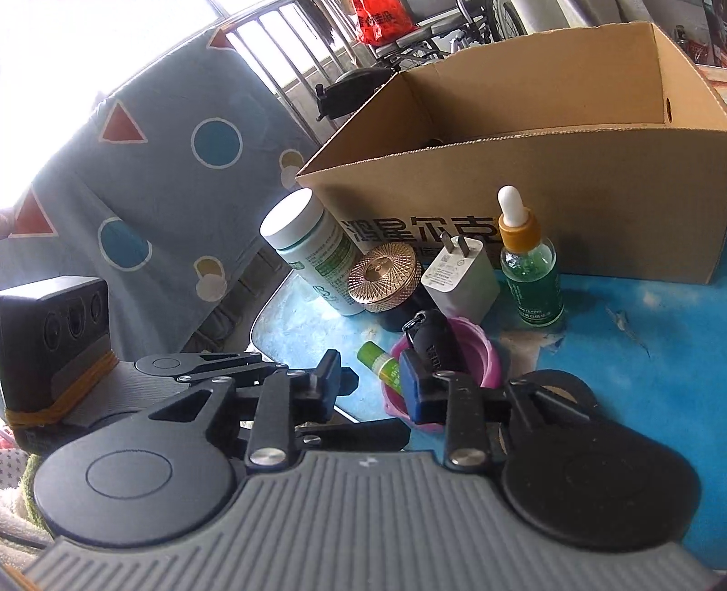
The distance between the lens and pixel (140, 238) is 41 inches.
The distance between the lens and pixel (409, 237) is 11 inches.
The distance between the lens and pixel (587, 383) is 7 inches.
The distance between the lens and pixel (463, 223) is 9 inches.
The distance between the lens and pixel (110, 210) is 37 inches.
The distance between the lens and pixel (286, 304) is 15 inches.
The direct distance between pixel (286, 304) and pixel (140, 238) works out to 39 inches.
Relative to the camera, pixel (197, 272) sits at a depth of 48 inches.
